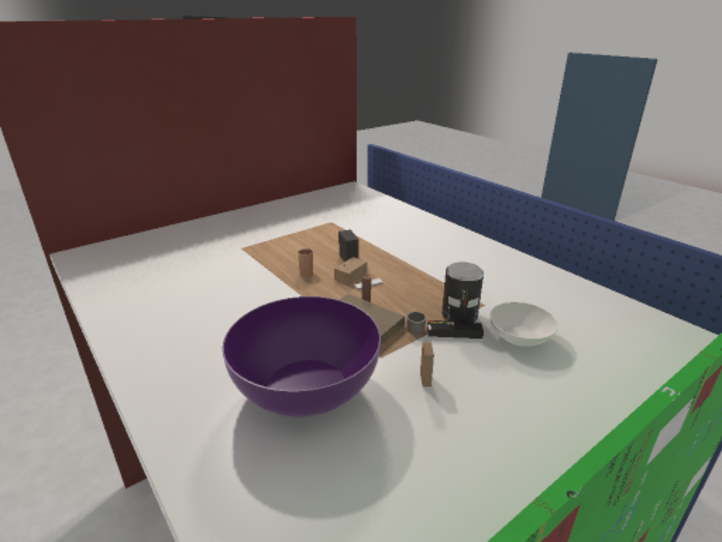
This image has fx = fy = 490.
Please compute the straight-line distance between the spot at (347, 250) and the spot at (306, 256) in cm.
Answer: 11
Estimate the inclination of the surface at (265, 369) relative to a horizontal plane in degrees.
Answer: 40
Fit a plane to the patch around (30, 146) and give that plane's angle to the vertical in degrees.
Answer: 0
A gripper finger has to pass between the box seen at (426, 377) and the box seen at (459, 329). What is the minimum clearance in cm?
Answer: 11
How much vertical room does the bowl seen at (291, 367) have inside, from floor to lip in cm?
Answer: 10
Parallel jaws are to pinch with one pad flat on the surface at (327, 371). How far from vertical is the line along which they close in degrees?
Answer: 1
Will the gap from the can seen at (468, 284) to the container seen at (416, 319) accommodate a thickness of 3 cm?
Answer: yes
